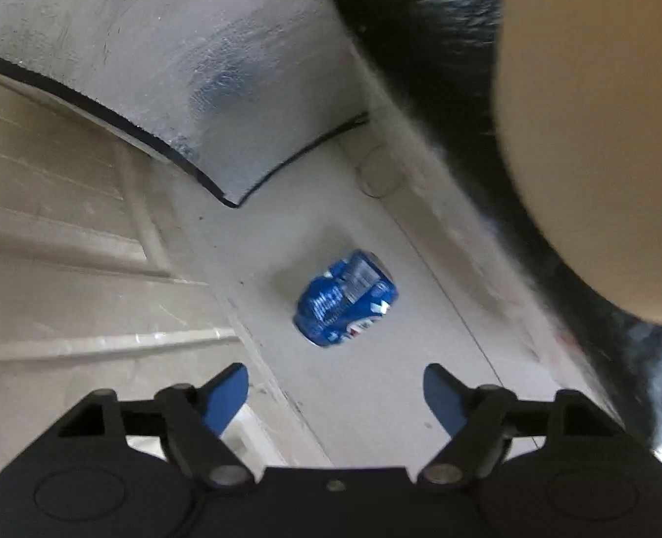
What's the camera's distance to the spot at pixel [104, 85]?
22.0 centimetres.

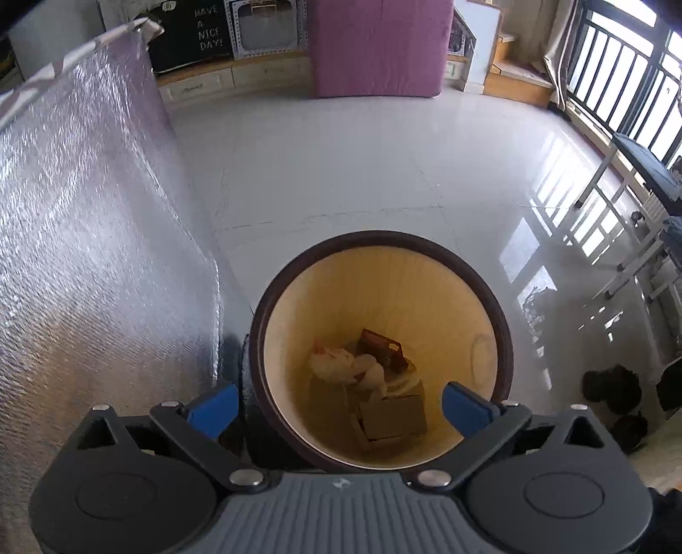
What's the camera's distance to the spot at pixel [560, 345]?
80.0 centimetres.

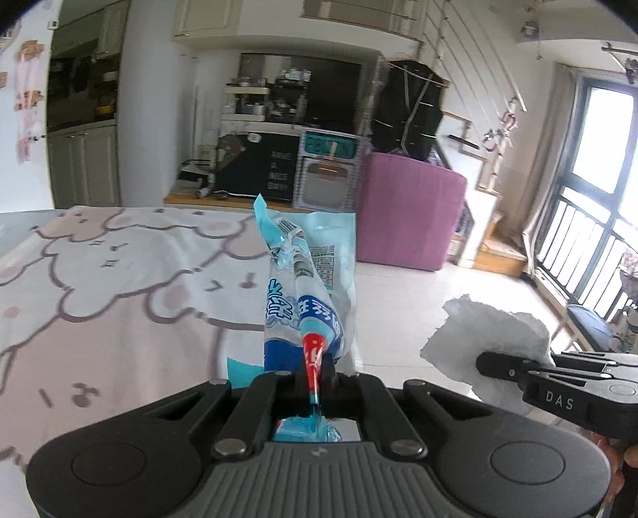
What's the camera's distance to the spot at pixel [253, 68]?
180.2 centimetres.

